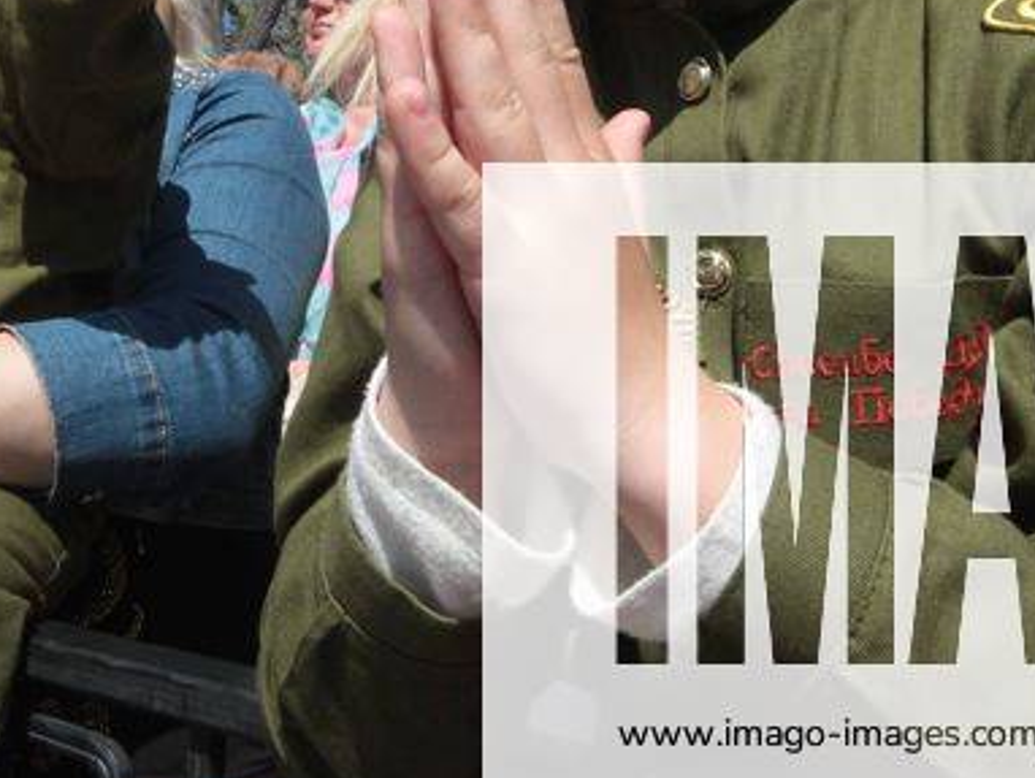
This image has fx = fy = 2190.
Set the gripper width for the denim jacket sleeve located at 193,315: how wide is it?
14.2 cm
At what distance from the camera does the denim jacket sleeve located at 193,315 appear?
112.1 cm
